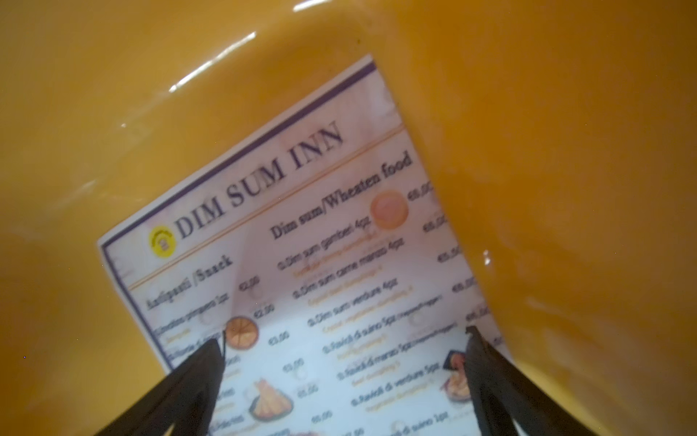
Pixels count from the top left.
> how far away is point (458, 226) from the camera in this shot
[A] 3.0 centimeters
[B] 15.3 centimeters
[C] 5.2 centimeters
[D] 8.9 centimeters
D
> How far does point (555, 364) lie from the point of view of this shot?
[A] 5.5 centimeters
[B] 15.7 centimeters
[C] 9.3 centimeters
C
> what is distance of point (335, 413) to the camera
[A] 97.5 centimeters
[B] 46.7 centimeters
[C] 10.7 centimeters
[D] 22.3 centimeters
C
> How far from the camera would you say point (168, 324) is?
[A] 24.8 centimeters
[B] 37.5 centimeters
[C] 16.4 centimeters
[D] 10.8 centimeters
D
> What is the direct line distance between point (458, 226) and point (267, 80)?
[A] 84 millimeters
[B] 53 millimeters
A
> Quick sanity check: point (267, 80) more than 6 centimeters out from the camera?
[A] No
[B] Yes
B
